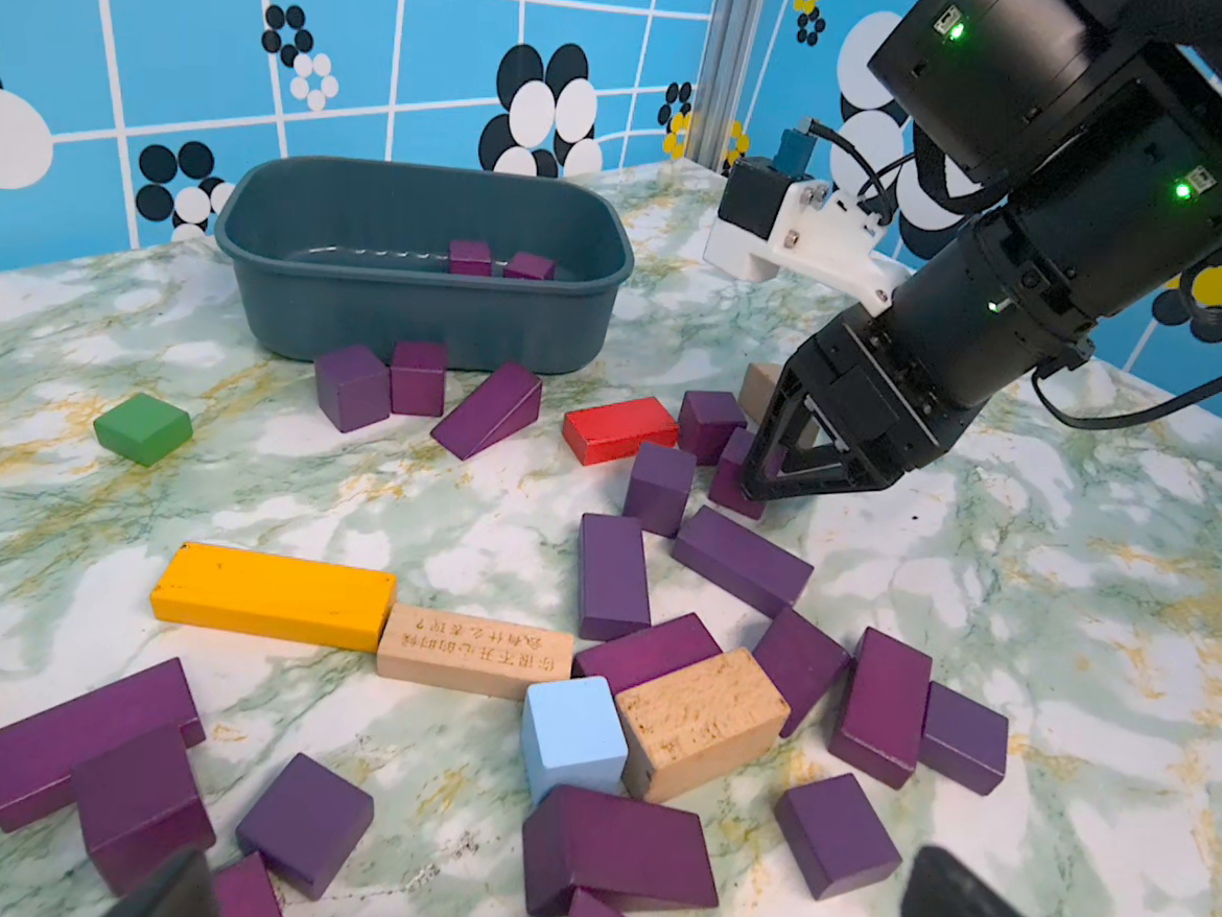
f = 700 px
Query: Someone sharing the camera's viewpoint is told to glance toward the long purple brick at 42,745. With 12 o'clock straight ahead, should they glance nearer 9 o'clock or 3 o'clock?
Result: 9 o'clock.
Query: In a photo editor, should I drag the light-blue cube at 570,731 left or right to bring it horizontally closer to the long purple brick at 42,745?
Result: Left.
